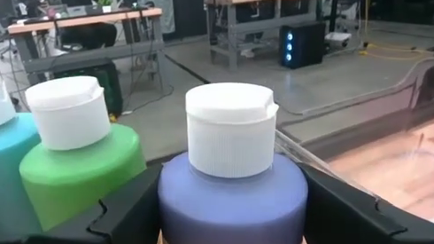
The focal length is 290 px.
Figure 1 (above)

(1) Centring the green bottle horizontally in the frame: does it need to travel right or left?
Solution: right
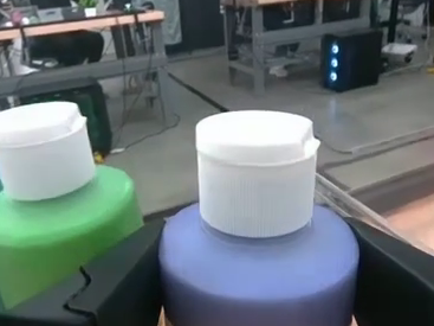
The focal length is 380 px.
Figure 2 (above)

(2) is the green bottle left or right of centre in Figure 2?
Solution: left
